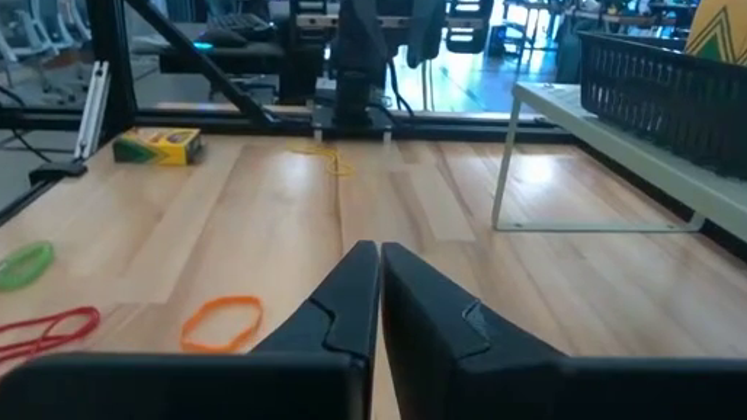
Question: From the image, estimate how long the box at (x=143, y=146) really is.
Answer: About 11.3 cm

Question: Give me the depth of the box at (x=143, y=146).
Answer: About 61.3 cm

